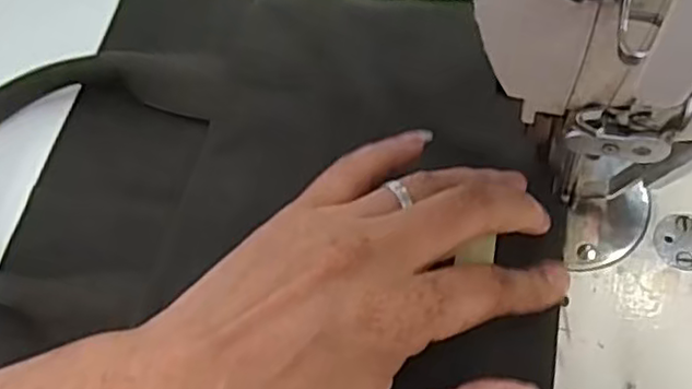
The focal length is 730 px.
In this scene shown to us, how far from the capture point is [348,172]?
0.271 m

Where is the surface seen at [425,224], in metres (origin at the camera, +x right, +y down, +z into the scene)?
(0.027, 0.010, 0.240)

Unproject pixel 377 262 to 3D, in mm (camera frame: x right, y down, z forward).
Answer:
(10, 22, 232)

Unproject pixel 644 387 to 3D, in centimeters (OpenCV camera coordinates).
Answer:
(10.9, 7.0, 25.3)

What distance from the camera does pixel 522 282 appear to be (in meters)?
0.254

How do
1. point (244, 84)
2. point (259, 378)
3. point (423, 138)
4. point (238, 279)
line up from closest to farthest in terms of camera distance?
point (259, 378)
point (238, 279)
point (423, 138)
point (244, 84)

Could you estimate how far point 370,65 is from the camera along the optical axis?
33.0 centimetres

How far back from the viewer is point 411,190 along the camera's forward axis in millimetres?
257

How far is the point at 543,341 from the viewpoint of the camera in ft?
0.871

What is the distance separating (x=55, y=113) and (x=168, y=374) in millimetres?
166

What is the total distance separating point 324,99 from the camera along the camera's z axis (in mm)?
325

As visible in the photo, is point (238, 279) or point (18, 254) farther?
point (18, 254)

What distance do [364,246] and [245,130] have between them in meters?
0.109

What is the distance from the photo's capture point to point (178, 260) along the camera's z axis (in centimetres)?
28.8

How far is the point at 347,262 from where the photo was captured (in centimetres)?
23.2

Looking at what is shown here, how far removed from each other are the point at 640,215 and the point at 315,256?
139mm

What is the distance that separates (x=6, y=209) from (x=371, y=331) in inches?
7.11

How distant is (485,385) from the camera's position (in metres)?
0.243

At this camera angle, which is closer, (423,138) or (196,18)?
(423,138)

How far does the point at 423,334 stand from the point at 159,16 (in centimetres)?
22.4

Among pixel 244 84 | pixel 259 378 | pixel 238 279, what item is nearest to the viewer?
pixel 259 378

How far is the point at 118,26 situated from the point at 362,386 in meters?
0.231

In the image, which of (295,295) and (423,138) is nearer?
(295,295)
